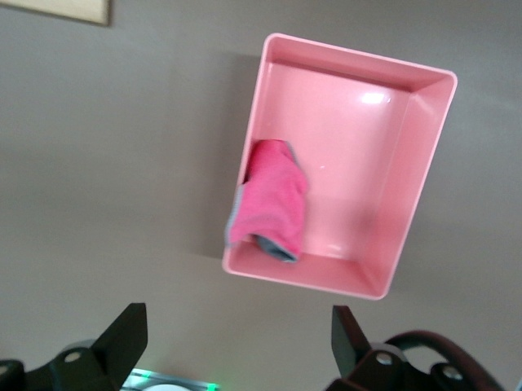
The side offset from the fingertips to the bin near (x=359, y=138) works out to 17 centimetres right.
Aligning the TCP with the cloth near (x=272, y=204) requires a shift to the right.
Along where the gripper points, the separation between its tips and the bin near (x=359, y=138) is 35 centimetres.
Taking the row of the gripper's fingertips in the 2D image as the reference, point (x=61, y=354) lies below it.
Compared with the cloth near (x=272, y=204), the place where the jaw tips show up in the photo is lower.
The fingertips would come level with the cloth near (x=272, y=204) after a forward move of 29 centimetres.
